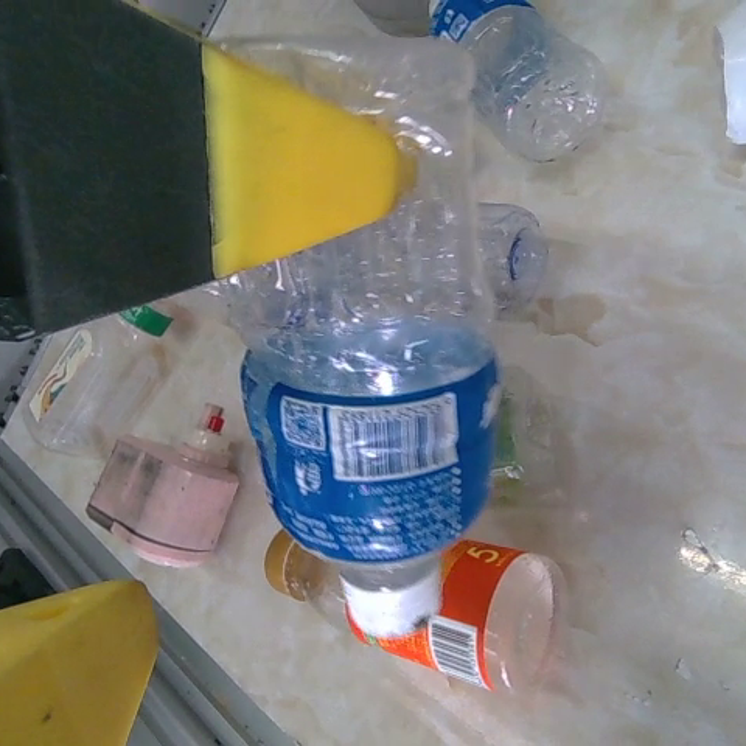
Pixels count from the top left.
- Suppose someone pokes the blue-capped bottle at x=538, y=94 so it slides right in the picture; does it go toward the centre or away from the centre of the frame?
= away from the centre
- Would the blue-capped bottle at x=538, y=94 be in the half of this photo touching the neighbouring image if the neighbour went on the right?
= yes
